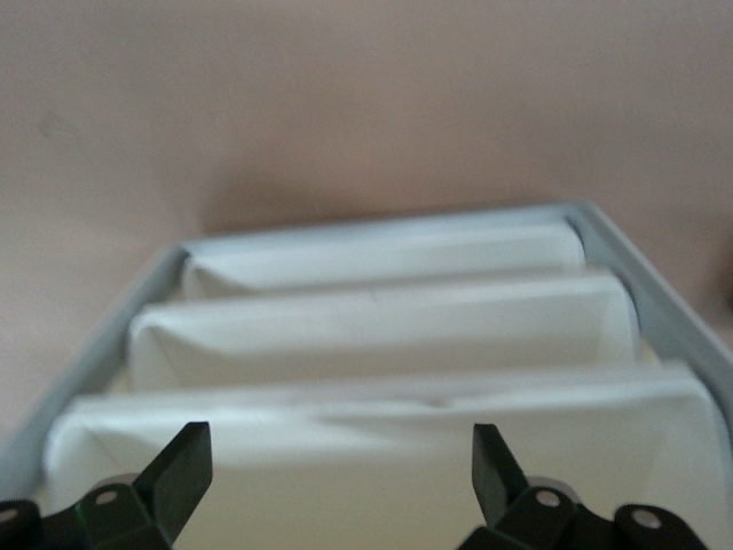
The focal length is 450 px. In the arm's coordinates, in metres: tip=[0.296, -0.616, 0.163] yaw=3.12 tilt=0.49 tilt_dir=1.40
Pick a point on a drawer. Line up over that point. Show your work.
Drawer: at (377, 431)
Going straight down, the gripper lands at: (346, 419)
Offset right in the image: about 0.012 m
Offset up in the image: about -0.007 m
Image right, in the arm's axes = (cos(yaw), sin(yaw)) = (cos(3.12), sin(3.12)) = (-1.000, 0.022)
Image up, in the arm's axes = (-sin(yaw), cos(yaw)) = (-0.022, -1.000)
Move = offset right * image right + offset up * image up = 0.012 * (-1.000, 0.022) + (-0.007) * (-0.022, -1.000) = (-0.012, 0.007) m
New position = tip + move = (0.296, -0.616) + (-0.012, 0.007) = (0.284, -0.609) m
Distance to move = sqrt((-0.012)^2 + 0.007^2) = 0.014 m
Lined up before moving (within 0.02 m)? 0.014 < 0.02, so yes
